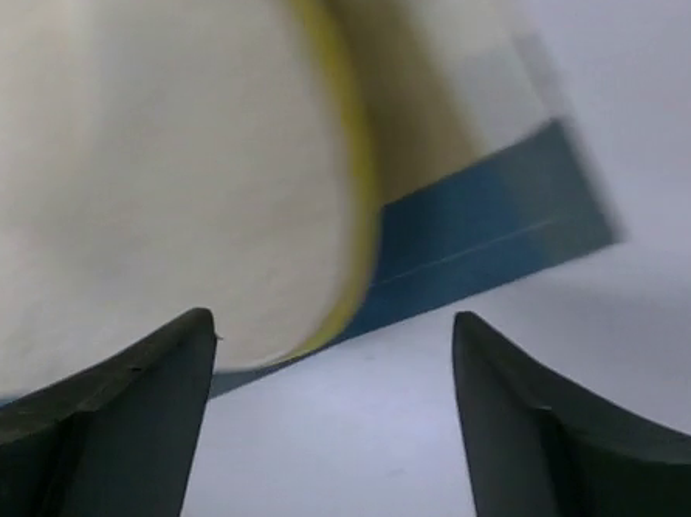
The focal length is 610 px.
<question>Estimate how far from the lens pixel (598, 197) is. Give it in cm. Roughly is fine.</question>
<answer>About 27cm.</answer>
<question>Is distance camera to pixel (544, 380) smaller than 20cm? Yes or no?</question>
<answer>Yes.</answer>
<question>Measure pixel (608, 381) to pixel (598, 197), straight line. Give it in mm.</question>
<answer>About 84mm.</answer>
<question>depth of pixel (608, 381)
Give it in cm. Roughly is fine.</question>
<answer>About 27cm.</answer>
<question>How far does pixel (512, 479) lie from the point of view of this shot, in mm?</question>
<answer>About 78mm.</answer>
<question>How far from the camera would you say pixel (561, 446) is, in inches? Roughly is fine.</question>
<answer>About 3in.</answer>
